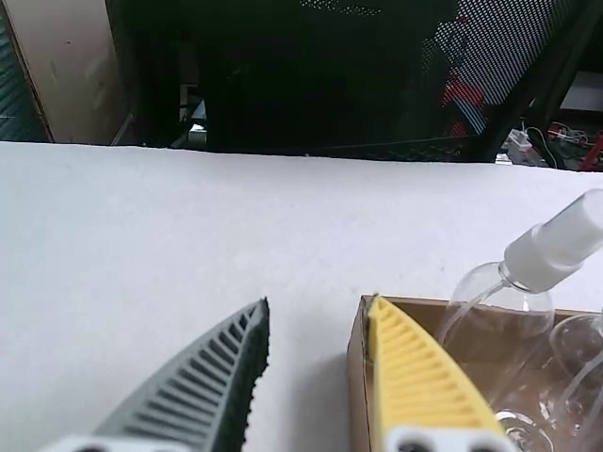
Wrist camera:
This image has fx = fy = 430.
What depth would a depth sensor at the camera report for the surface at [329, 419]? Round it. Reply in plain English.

Approximately 9 inches.

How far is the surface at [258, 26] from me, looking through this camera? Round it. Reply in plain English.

That's 19 inches.

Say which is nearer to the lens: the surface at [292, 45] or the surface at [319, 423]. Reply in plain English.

The closer one is the surface at [319, 423].

